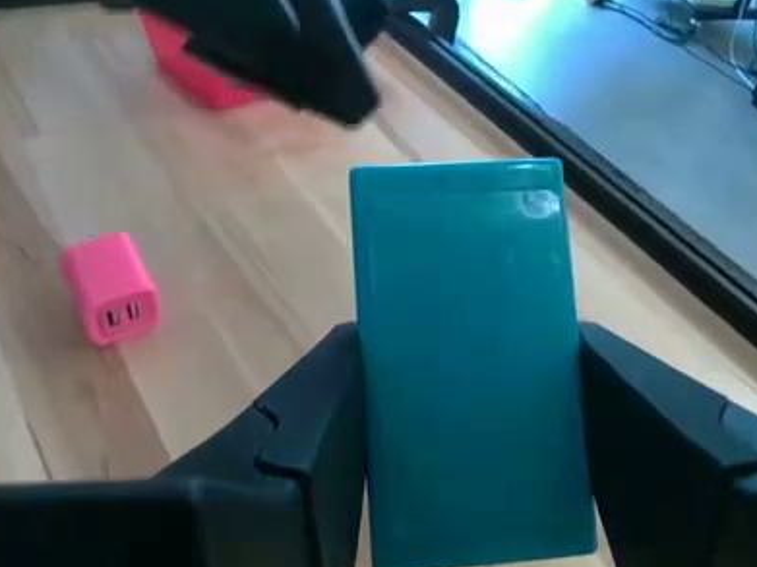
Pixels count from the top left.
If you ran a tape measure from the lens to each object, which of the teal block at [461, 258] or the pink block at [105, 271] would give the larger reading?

the pink block

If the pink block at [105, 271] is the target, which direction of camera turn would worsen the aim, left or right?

right

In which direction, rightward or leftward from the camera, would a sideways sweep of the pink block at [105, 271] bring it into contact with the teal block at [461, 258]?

rightward

